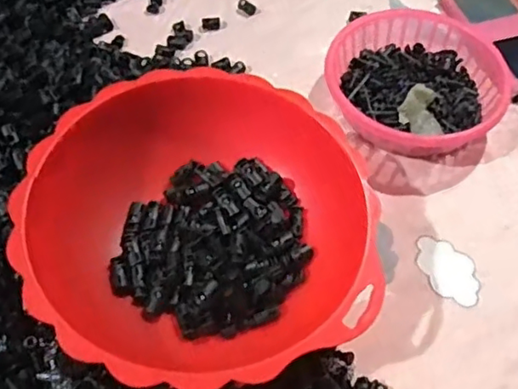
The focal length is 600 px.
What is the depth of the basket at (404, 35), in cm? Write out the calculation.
Edge pixels: (324, 79), (513, 79)
True span ≈ 18.5 cm
Span in the image = 513 - 324 = 189 px
Distance = focal length × true span / span in the image = 600 × 18.5 / 189 = 58.7 cm
